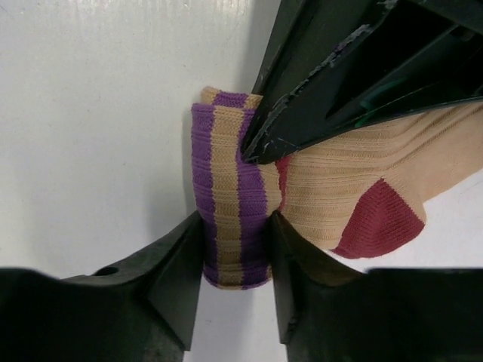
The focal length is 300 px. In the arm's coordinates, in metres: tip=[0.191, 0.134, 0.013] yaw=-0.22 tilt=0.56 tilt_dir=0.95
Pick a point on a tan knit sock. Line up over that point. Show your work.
Tan knit sock: pixel (358, 188)
Where the gripper would land: (237, 216)
Gap right in the picture ≈ 0.064 m
Gap up in the picture ≈ 0.010 m
Picture right, in the arm's axes = (cos(yaw), sin(yaw)) = (cos(-0.22), sin(-0.22)) = (0.976, -0.218)
Picture up, in the arm's axes = (-sin(yaw), cos(yaw)) = (0.218, 0.976)
Move = gap right · picture right + gap up · picture up = 0.064 · (0.976, -0.218) + 0.010 · (0.218, 0.976) = (0.065, -0.004) m
Goal = tip + move = (0.191, 0.134) + (0.065, -0.004) = (0.256, 0.130) m
Distance to move = √(0.065² + (-0.004)²) = 0.065 m
Already lined up (within 0.02 m)? 0.065 ≥ 0.02, so no
